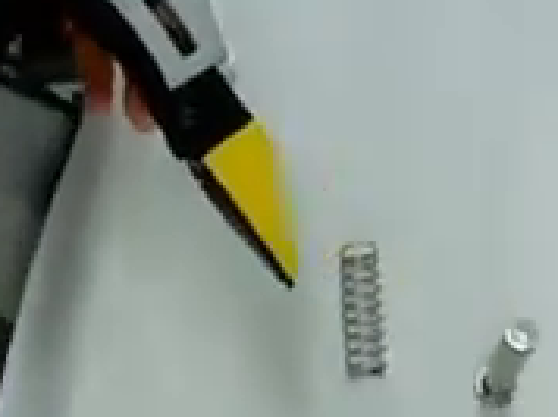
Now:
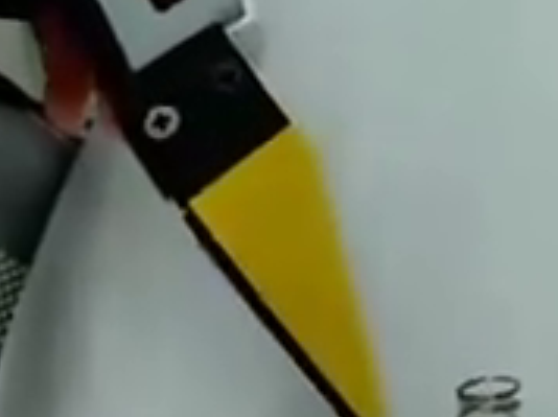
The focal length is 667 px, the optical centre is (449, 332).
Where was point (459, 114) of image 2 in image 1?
[358, 106]
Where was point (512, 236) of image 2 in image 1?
[393, 187]
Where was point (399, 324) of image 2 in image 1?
[318, 244]
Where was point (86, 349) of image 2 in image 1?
[101, 271]
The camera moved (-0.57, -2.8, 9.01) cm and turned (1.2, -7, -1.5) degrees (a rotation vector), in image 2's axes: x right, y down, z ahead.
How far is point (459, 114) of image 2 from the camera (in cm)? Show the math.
Match in image 1: (358, 106)
Lens distortion: too large to triangulate
Depth by eye ≈ 20.1 cm
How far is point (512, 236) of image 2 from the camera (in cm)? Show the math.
Match in image 1: (393, 187)
Lens distortion: small
Without the rotation = (393, 187) rotated by (-1.2, 7, 1.5) degrees = (478, 202)
Shift in x = 478 - 512 = -34 px
Pixels from centre = 478 - 449 = 29 px
Depth = (focal length × move right - pixels from centre × move ahead) / shift = (667 × (-0.57) - 29 × 9.01) / (-34) = (-380.19 - 261.29) / (-34) = -641.48 / (-34) = 18.9 cm
